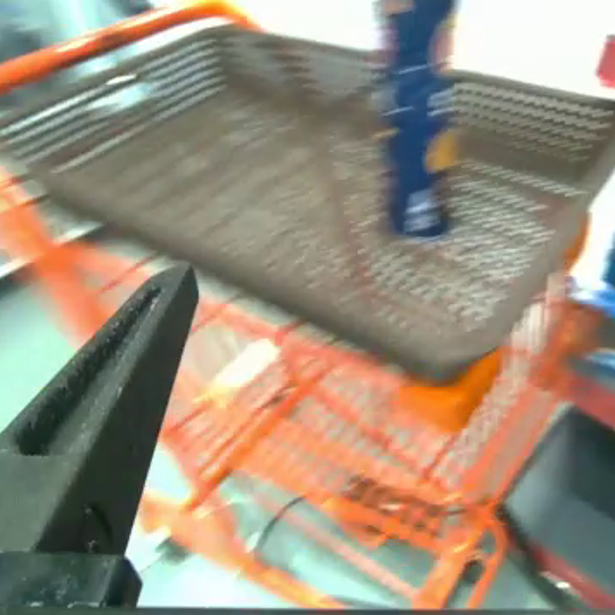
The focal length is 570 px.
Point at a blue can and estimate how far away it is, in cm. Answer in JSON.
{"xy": [418, 139], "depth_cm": 41.7}
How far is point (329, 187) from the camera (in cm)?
55.3
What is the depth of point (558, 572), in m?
0.88
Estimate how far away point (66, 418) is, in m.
0.09
